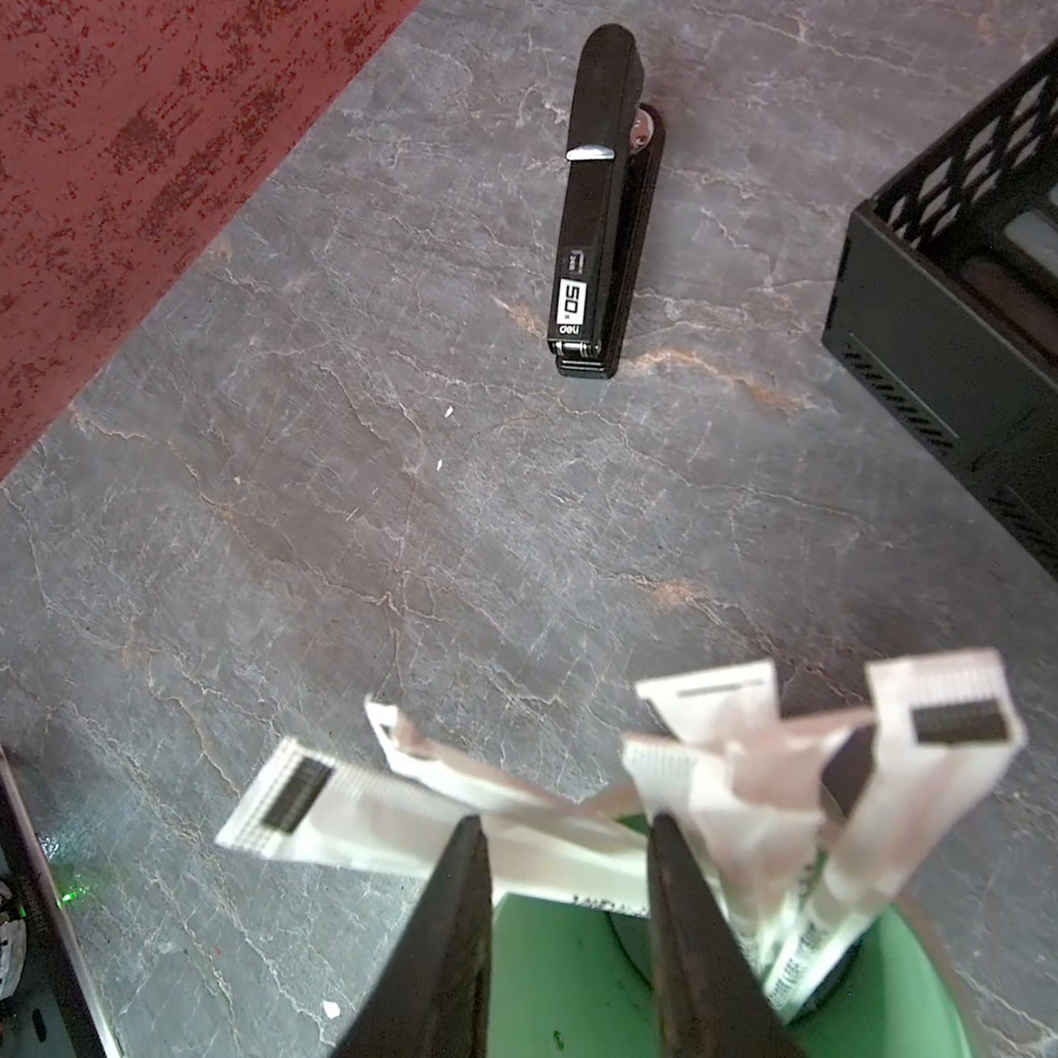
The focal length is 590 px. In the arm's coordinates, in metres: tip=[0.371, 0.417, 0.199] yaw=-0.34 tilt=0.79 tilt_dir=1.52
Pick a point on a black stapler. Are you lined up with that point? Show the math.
Black stapler: pixel (614, 137)
Spot straight below the gripper: (596, 839)
Gap right in the picture ≈ -0.015 m (measured in the arm's xy plane; from this camera angle, the point appears right of the landing spot)
Gap up in the picture ≈ 0.260 m
Picture right, in the arm's axes = (cos(yaw), sin(yaw)) = (cos(-0.34), sin(-0.34)) = (0.943, -0.333)
Picture up, in the arm's axes = (-sin(yaw), cos(yaw)) = (0.333, 0.943)
Move = gap right × picture right + gap up × picture up = -0.015 × (0.943, -0.333) + 0.260 × (0.333, 0.943) = (0.072, 0.250) m
New position = tip + move = (0.371, 0.417) + (0.072, 0.250) = (0.443, 0.667) m
Distance to move = √(0.072² + 0.250²) = 0.260 m
Lined up (within 0.02 m)? 0.260 ≥ 0.02, so no
